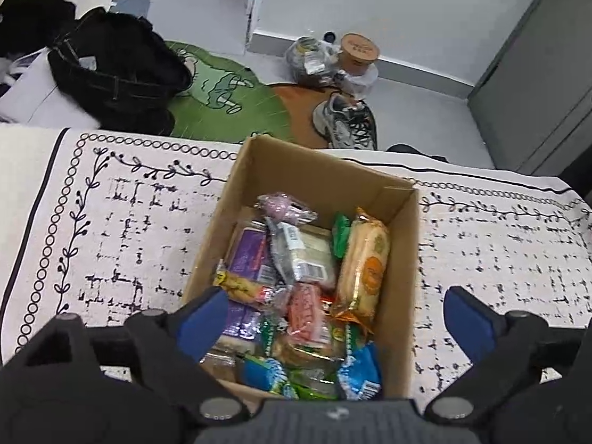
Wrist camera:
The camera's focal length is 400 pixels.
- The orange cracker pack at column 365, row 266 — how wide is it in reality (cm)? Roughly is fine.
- Approximately 4 cm
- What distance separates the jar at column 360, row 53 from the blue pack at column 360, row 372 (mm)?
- Approximately 1124 mm
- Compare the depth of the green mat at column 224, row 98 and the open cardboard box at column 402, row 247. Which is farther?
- The green mat
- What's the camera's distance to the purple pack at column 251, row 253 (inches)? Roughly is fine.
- Approximately 13 in
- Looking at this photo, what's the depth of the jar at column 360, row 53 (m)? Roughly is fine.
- Approximately 1.22 m
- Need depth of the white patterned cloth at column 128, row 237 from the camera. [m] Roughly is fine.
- Approximately 0.33 m
